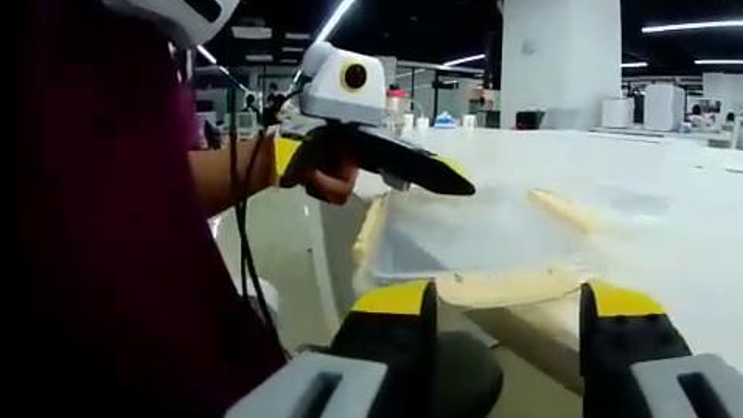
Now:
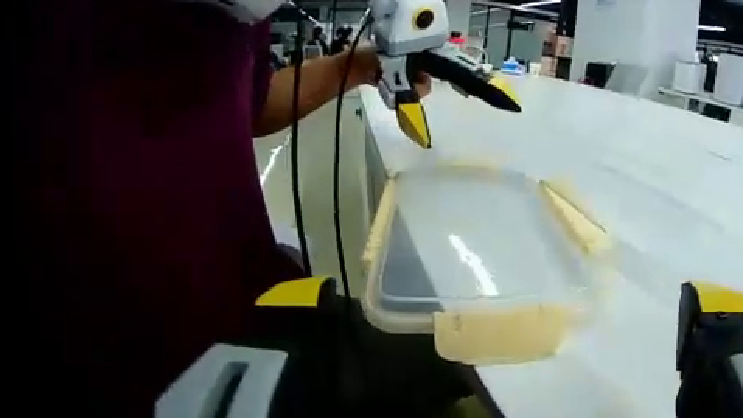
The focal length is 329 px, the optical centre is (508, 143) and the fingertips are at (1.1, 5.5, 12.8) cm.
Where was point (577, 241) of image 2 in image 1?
[574, 223]
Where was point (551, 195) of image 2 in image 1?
[539, 195]
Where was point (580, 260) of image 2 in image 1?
[581, 238]
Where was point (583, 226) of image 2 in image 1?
[577, 211]
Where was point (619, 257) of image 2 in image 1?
[613, 232]
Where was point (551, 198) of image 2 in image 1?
[540, 197]
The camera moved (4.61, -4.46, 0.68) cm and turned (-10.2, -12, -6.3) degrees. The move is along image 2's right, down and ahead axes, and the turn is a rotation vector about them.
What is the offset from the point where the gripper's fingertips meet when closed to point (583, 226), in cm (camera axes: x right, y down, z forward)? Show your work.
Same point in image 1: (577, 211)
Lens distortion: small
Without the rotation = (577, 211) rotated by (10.2, 12, 6.3) degrees = (646, 165)
Parallax in x = 646 − 583 = 63 px
Pixels from centre = 646 − 508 = 138 px
Depth = (focal length × move right − pixels from centre × move ahead) / parallax = (329 × 4.61 − 138 × 0.68) / 63 = (1516.69 − 93.84) / 63 = 1422.85 / 63 = 22.6 cm
Right of the camera ≈ 5.4 cm
Down from the camera ≈ 5.9 cm
From the fingertips = (right, down, depth) − fingertips = (5.4, 5.9, 22.6) − (1.1, 5.5, 12.8) = (4.3, 0.4, 9.8) cm
Between the fingers? no
